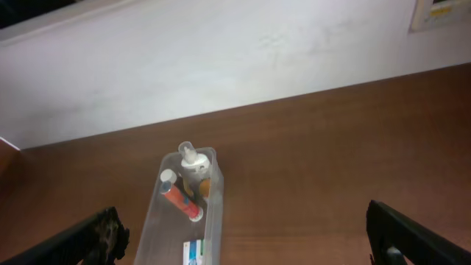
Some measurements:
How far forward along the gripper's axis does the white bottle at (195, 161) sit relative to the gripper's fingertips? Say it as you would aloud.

Thirty-eight centimetres.

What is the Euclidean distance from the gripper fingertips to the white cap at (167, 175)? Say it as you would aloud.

Forty-four centimetres.

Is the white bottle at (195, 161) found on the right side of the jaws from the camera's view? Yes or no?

No.

